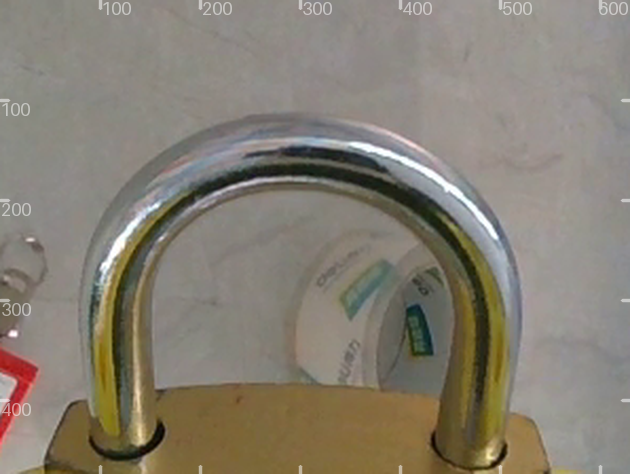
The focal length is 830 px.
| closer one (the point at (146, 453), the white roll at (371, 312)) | point at (146, 453) |
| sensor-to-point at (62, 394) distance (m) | 0.315 |
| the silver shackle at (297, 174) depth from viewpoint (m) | 0.074 |
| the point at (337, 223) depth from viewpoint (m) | 0.414 |
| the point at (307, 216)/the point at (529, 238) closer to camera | point at (307, 216) |
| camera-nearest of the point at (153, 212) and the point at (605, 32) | point at (153, 212) |
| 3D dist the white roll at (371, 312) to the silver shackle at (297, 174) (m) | 0.296 |
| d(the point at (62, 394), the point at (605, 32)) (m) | 0.459 |
